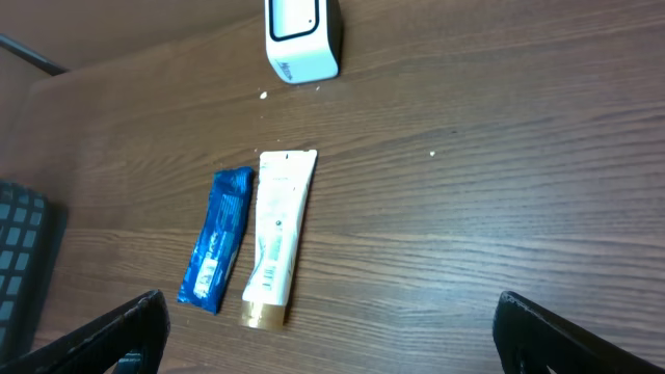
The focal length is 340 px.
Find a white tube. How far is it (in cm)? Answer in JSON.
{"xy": [285, 165], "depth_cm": 42.8}
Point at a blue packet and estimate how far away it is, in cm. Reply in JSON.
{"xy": [220, 237], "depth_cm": 41.0}
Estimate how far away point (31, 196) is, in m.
0.55
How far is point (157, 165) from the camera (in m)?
0.55
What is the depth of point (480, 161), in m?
0.35
